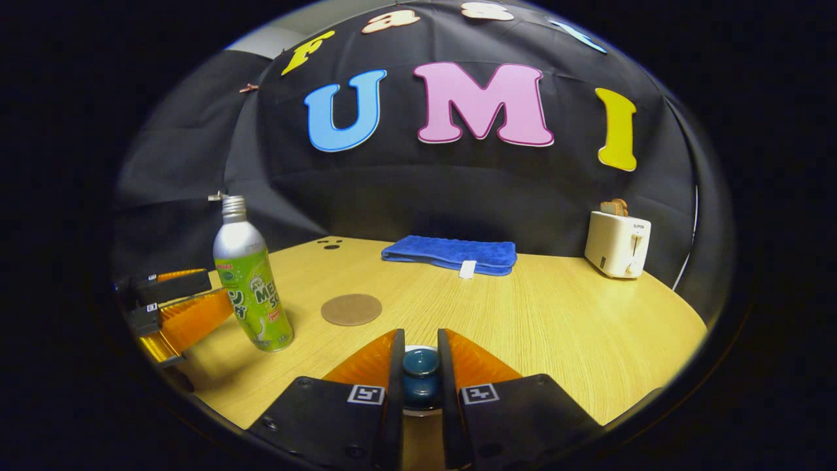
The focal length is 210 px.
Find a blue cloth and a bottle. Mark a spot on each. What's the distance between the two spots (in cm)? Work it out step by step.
Blue cloth: pixel (443, 252), depth: about 59.2 cm
Bottle: pixel (239, 249), depth: about 13.7 cm
Difference in the image plane: about 23.0 cm
Depth difference = 59.2 - 13.7 = 45.5 cm
Straight-line distance = sqrt(difference in the image plane^2 + depth difference^2) = sqrt(23.0^2 + 45.5^2) = 51.0 cm
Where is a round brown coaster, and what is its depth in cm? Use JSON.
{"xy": [350, 309], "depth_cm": 30.7}
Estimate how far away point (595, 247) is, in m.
0.46
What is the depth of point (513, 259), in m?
0.53
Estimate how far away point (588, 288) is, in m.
0.34
